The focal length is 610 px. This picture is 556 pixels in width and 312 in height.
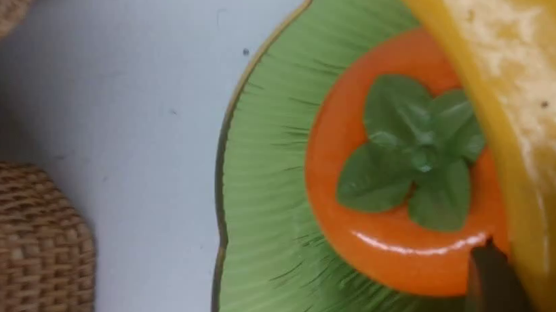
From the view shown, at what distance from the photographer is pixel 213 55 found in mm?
297

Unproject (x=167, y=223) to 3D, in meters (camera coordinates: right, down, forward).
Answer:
(-0.051, 0.031, 0.298)

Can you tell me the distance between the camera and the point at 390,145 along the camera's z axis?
0.176 meters

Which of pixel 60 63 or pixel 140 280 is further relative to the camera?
pixel 60 63

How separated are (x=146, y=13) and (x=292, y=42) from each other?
4.93 inches

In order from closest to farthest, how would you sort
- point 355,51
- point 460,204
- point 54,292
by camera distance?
point 460,204 < point 355,51 < point 54,292

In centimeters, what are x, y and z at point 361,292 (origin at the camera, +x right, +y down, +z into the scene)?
(3.1, 5.1, 22.7)

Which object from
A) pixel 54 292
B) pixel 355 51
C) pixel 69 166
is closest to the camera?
pixel 355 51

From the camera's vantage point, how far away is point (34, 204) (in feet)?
1.023

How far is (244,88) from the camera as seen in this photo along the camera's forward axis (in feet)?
0.762

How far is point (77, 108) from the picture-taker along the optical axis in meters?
0.340

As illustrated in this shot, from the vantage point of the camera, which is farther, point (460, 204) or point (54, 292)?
point (54, 292)

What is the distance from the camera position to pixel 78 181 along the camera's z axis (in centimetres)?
33.1

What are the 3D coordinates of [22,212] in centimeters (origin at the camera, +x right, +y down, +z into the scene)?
(-11.6, 2.6, 30.0)

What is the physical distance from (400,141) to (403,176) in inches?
0.41

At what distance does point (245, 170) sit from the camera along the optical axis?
23.2 cm

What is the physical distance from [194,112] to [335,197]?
13.1 centimetres

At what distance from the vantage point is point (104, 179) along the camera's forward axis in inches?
12.70

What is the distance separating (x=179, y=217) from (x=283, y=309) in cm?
8.5

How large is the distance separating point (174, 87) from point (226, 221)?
101mm

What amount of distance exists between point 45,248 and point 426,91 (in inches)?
7.84

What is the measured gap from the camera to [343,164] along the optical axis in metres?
0.186

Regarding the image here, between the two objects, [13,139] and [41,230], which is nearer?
[41,230]
